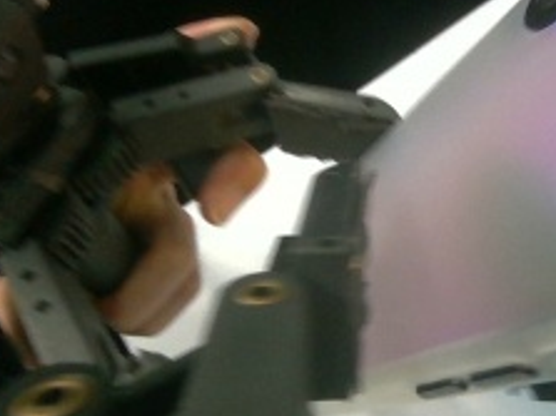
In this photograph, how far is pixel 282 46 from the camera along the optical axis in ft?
3.826

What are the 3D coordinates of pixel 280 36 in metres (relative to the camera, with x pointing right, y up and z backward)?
(0.008, 0.368, -1.154)

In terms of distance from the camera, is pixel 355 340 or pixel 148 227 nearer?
pixel 355 340

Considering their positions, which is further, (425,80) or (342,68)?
(342,68)

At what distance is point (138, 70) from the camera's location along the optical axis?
0.174 m

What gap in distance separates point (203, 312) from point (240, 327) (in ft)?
1.091

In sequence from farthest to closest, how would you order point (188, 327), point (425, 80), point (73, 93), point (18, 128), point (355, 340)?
point (425, 80) > point (188, 327) > point (73, 93) > point (18, 128) > point (355, 340)

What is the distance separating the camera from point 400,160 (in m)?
0.119

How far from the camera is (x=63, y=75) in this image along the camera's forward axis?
0.174 meters

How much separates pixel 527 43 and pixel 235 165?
0.117m

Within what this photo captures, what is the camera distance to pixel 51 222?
143 millimetres

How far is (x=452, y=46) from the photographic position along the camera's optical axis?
0.503 meters

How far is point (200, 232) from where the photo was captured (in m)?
0.487

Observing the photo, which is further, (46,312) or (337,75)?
(337,75)

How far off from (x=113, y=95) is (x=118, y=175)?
26mm

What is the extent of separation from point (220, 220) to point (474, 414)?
6.40 inches

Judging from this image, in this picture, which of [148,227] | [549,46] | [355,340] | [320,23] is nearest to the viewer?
[549,46]

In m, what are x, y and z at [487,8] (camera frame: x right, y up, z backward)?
(0.214, 0.205, -0.520)

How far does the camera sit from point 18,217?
0.429 ft

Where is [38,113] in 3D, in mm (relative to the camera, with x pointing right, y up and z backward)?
(-61, 25, -152)

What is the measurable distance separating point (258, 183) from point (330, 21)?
1.084m

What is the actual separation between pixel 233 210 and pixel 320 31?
1079mm

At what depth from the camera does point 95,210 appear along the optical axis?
16.8 cm
